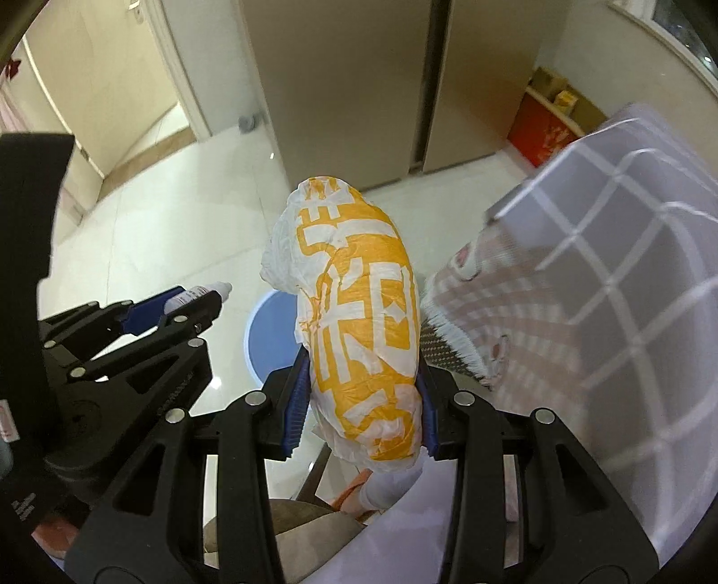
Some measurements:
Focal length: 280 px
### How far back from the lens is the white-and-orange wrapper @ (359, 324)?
0.090 metres.

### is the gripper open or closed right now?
It's closed around a crumpled plastic bag or wrapper.

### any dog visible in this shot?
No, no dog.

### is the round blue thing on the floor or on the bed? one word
Floor

